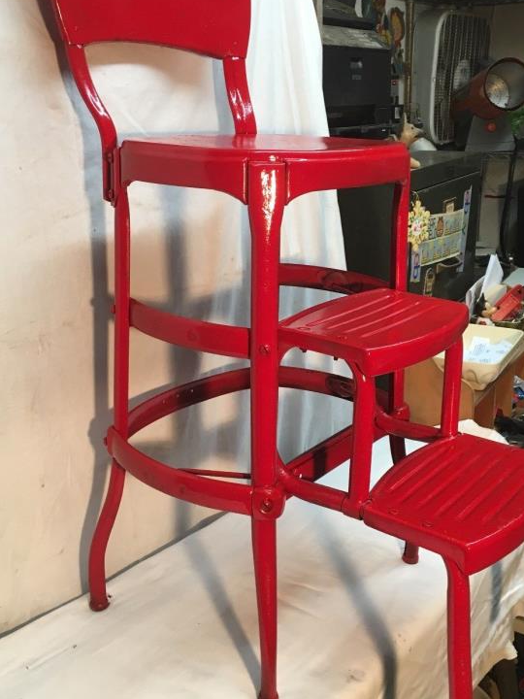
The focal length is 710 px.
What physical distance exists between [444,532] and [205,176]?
416 millimetres

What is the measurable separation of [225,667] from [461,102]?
2015mm

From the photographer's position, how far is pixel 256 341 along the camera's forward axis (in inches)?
27.6

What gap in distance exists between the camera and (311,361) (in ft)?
4.33

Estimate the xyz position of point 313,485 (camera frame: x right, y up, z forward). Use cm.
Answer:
(6, -15, 76)

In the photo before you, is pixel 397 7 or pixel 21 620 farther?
pixel 397 7

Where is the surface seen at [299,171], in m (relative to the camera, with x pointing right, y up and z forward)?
(0.04, 0.17, 0.67)

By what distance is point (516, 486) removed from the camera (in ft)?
2.56

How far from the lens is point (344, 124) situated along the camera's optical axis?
162 cm

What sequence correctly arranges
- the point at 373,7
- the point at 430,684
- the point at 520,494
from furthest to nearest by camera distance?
the point at 373,7, the point at 430,684, the point at 520,494

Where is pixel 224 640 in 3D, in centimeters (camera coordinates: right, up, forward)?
(-5, -36, 89)

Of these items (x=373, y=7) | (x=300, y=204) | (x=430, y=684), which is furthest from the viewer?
(x=373, y=7)

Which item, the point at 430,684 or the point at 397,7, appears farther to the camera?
the point at 397,7

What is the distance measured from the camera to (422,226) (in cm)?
145

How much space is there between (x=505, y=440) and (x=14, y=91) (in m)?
1.03

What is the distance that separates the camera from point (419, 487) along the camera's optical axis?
2.55 feet

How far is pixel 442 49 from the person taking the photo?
7.60 ft

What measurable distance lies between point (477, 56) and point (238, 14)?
188 centimetres

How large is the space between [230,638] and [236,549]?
7.9 inches

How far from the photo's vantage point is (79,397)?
971mm

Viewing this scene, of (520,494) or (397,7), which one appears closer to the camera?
(520,494)

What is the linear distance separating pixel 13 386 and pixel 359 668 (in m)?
0.54

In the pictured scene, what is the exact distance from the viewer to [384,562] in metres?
1.04
